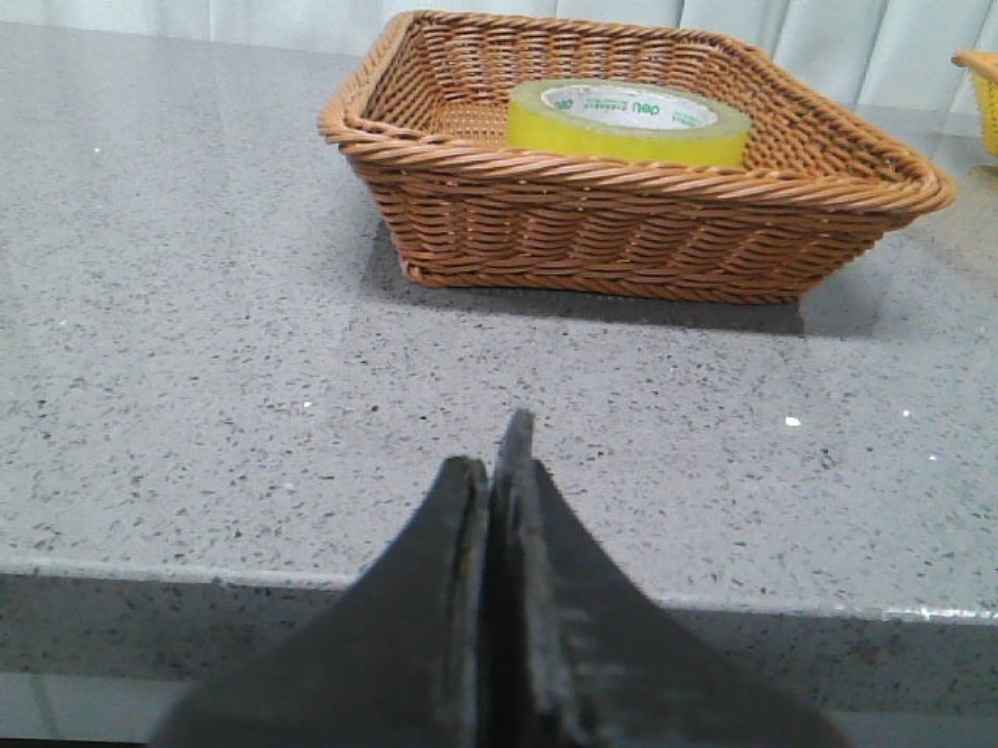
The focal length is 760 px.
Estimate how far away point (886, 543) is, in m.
0.210
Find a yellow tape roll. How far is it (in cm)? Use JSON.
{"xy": [563, 116], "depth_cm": 32.7}
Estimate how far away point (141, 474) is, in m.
0.207
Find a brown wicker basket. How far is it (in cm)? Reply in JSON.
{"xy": [479, 211], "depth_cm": 28.1}
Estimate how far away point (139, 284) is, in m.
0.298
